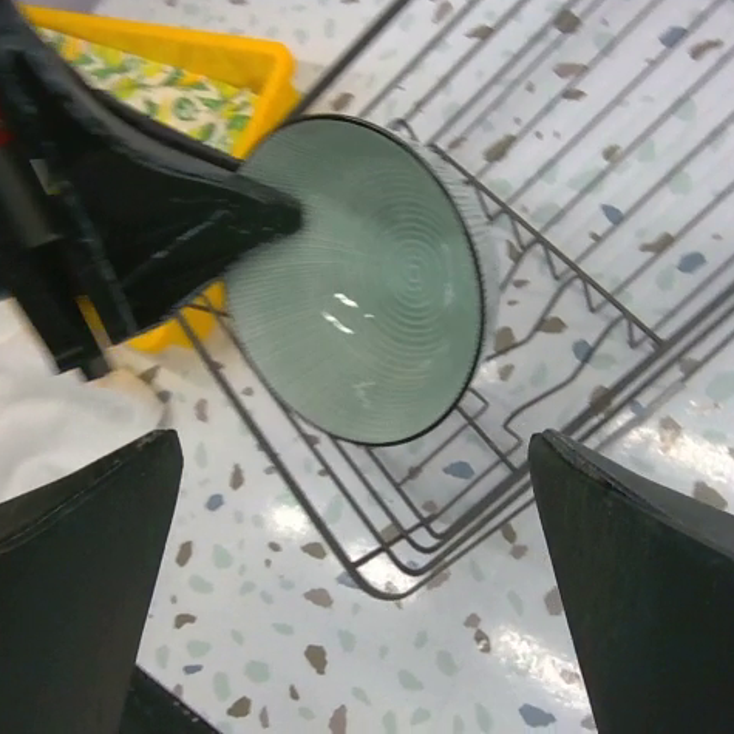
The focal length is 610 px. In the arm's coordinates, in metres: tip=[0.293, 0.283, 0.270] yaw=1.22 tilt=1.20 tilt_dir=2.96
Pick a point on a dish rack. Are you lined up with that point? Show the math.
Dish rack: pixel (638, 142)
Where the gripper would land if it went straight down: (517, 509)
Error right in the image ≈ 0.096 m
Error up in the image ≈ 0.226 m
Image right, in the arm's axes = (cos(yaw), sin(yaw)) = (cos(1.22), sin(1.22)) = (0.344, 0.939)
Image up, in the arm's axes = (-sin(yaw), cos(yaw)) = (-0.939, 0.344)
Move = error right · image right + error up · image up = 0.096 · (0.344, 0.939) + 0.226 · (-0.939, 0.344) = (-0.179, 0.168) m
Goal = tip + move = (0.293, 0.283) + (-0.179, 0.168) = (0.114, 0.451) m
Distance to move = √((-0.179)² + 0.168²) = 0.245 m
Lined up (within 0.02 m)? 0.245 ≥ 0.02, so no
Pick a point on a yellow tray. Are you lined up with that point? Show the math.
Yellow tray: pixel (257, 65)
Where the gripper would land if it went straight down: (517, 509)
Error right in the image ≈ -0.160 m
Error up in the image ≈ 0.331 m
Image right, in the arm's axes = (cos(yaw), sin(yaw)) = (cos(1.22), sin(1.22)) = (0.344, 0.939)
Image up, in the arm's axes = (-sin(yaw), cos(yaw)) = (-0.939, 0.344)
Move = error right · image right + error up · image up = -0.160 · (0.344, 0.939) + 0.331 · (-0.939, 0.344) = (-0.366, -0.036) m
Goal = tip + move = (0.293, 0.283) + (-0.366, -0.036) = (-0.073, 0.247) m
Distance to move = √((-0.366)² + (-0.036)²) = 0.368 m
Lined up (within 0.02 m)? 0.368 ≥ 0.02, so no
